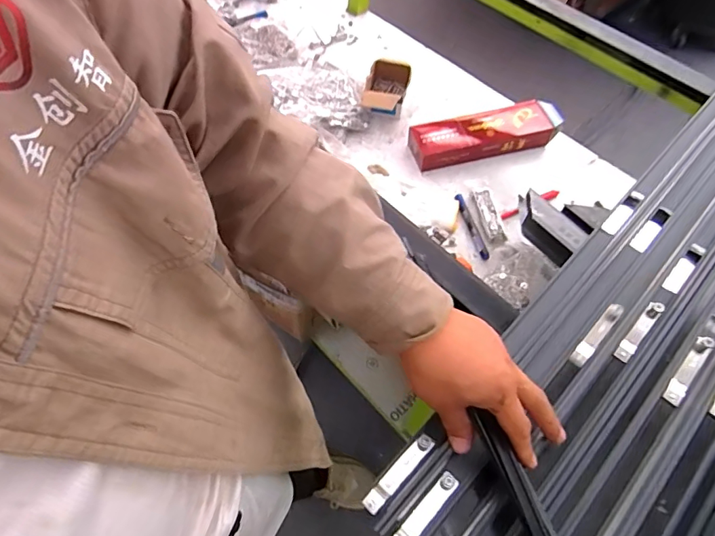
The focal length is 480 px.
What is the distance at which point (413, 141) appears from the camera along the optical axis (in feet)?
3.297

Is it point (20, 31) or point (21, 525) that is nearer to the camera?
point (20, 31)

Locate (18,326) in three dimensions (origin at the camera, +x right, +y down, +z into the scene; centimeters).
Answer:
(-12.8, 2.2, 18.1)

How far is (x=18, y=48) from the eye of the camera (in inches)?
6.78

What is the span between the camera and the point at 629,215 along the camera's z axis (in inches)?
23.68

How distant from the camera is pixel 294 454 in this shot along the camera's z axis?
18.12 inches

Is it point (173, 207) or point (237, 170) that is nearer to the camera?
point (173, 207)

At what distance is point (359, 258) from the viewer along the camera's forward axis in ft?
1.174

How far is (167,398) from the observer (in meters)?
0.255

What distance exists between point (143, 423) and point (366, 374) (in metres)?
1.014

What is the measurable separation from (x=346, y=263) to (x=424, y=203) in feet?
1.957

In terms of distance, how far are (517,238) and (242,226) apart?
25.30 inches

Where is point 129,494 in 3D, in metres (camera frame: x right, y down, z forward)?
(-0.119, 0.118, 0.250)

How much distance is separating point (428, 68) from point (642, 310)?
83.2 cm

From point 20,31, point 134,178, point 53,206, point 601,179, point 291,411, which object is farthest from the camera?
point 601,179

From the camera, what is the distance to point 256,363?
1.264ft

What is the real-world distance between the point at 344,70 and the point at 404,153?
0.966 feet

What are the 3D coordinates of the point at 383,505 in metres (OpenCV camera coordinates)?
(0.023, 0.209, 0.422)

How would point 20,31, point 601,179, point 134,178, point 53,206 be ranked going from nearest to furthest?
1. point 20,31
2. point 53,206
3. point 134,178
4. point 601,179

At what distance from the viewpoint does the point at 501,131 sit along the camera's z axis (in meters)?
0.997

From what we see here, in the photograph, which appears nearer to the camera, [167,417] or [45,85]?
[45,85]

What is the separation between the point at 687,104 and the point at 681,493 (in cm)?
63.8

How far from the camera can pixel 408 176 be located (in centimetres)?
96.7
